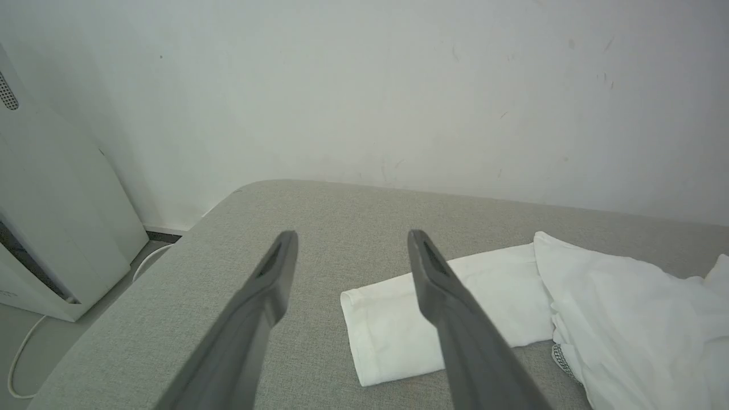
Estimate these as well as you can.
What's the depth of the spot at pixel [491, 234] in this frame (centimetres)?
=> 39.2 centimetres
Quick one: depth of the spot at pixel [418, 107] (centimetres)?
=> 58.3 centimetres
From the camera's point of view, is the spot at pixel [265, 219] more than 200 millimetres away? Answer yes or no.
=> Yes
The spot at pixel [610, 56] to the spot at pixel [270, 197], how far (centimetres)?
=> 65.7 centimetres
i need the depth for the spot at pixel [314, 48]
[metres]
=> 0.559 metres
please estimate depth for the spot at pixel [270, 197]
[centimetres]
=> 50.9 centimetres
